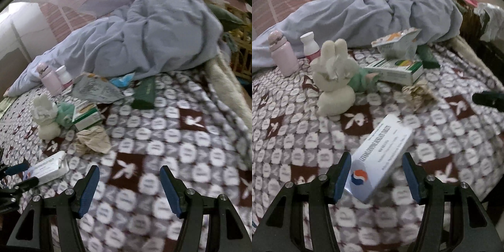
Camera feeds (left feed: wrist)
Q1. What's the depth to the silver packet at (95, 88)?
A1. The camera sees the silver packet at (95, 88) at a depth of 21.2 centimetres.

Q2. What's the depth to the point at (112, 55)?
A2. The camera sees the point at (112, 55) at a depth of 27.5 centimetres.

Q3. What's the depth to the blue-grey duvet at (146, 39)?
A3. The camera sees the blue-grey duvet at (146, 39) at a depth of 21.8 centimetres.

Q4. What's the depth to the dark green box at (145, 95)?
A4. The camera sees the dark green box at (145, 95) at a depth of 23.0 centimetres.

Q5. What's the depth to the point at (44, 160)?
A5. The camera sees the point at (44, 160) at a depth of 20.3 centimetres.

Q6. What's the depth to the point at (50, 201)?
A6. The camera sees the point at (50, 201) at a depth of 5.9 centimetres.

